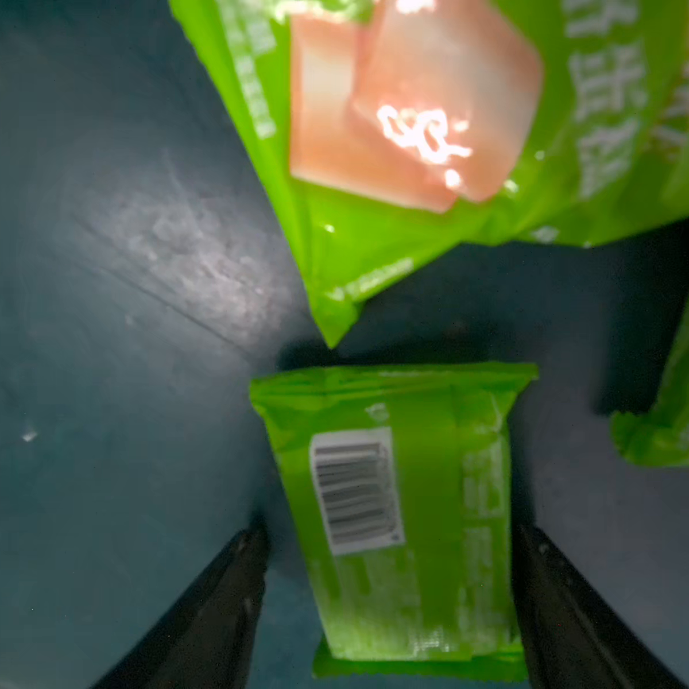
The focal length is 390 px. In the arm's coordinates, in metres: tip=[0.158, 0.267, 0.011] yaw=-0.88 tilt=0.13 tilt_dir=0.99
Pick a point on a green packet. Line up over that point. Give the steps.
Green packet: at (388, 441)
Spot straight below the gripper: (378, 557)
Error right in the image ~ 0.002 m
Error up in the image ~ 0.041 m
Image right, in the arm's axes = (cos(yaw), sin(yaw)) = (cos(-0.88), sin(-0.88)) = (0.637, -0.771)
Image up, in the arm's axes = (-sin(yaw), cos(yaw)) = (0.771, 0.637)
Move = error right * image right + error up * image up = 0.002 * (0.637, -0.771) + 0.041 * (0.771, 0.637) = (0.033, 0.025) m
Target = tip + move = (0.158, 0.267) + (0.033, 0.025) = (0.191, 0.292) m
Length of the move = sqrt(0.033**2 + 0.025**2) = 0.041 m
Already lined up (within 0.02 m)? 0.041 >= 0.02, so no
